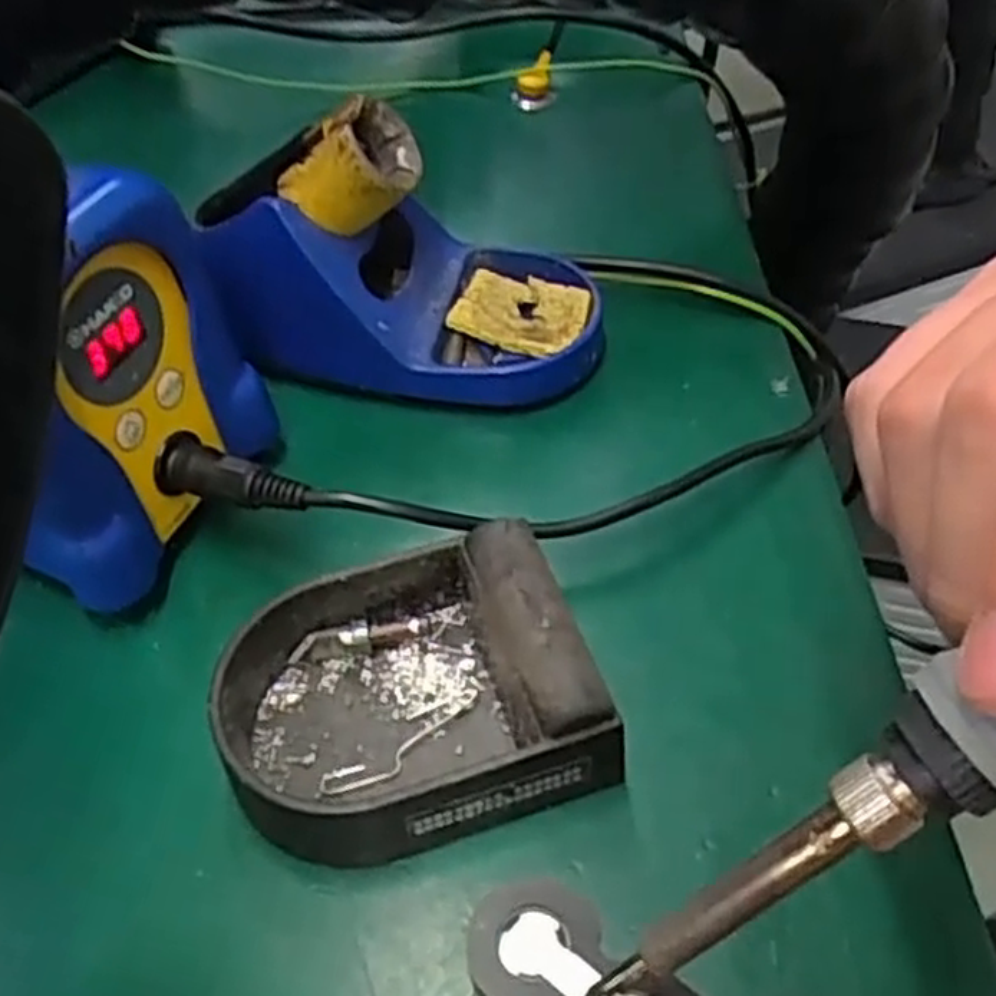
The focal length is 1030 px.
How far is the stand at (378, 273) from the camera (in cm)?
37.5
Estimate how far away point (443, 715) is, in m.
0.264
